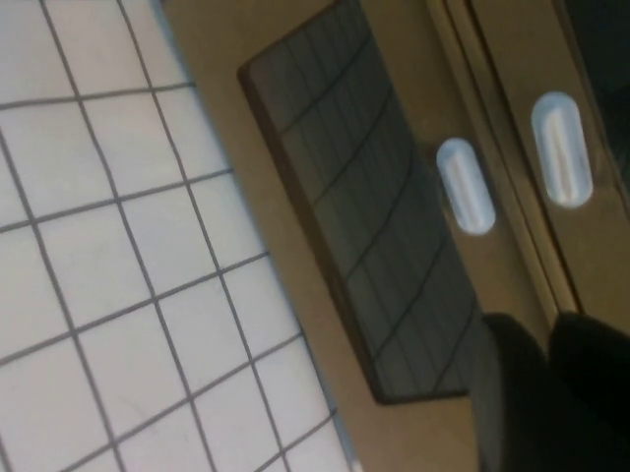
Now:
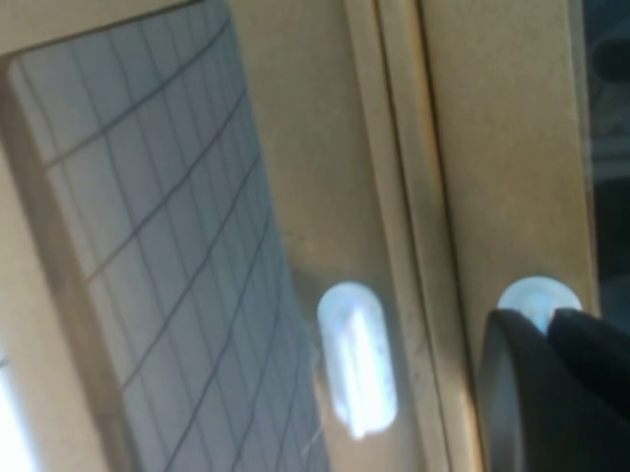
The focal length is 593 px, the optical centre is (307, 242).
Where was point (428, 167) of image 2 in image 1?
[477, 61]
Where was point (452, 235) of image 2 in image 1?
[499, 96]
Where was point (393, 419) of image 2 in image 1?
[494, 221]
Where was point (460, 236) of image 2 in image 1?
[504, 95]
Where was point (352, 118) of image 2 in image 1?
[431, 46]
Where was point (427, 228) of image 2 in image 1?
[485, 96]
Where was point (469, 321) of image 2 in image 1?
[521, 144]
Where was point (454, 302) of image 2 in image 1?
[510, 136]
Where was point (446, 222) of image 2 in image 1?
[494, 89]
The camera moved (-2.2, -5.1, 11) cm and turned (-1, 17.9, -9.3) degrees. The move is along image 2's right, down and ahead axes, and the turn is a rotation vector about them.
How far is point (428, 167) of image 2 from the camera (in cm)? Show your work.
Same point in image 1: (477, 61)
Lens distortion: small
With the camera's turn undone = (477, 61) rotated by (1, -17.9, 9.3) degrees = (315, 72)
Disparity in x = 315 - 428 = -113 px
Pixels from centre = 315 - 307 = 8 px
Depth = (focal length · move right - pixels from centre · move ahead) / disparity = (593 · (-2.2) - 8 · 11) / (-113) = (-1304.6 - 88) / (-113) = -1392.6 / (-113) = 12.3 cm
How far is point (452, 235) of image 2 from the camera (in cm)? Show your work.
Same point in image 1: (499, 96)
Lens distortion: small
With the camera's turn undone = (499, 96) rotated by (1, -17.9, 9.3) degrees = (329, 110)
Disparity in y = 110 - 235 = -125 px
Pixels from centre = 110 - 242 = -132 px
Depth = (focal length · move down - pixels from centre · move ahead) / disparity = (593 · (-5.1) - (-132) · 11) / (-125) = (-3024.3 - (-1452)) / (-125) = -1572.3 / (-125) = 12.6 cm
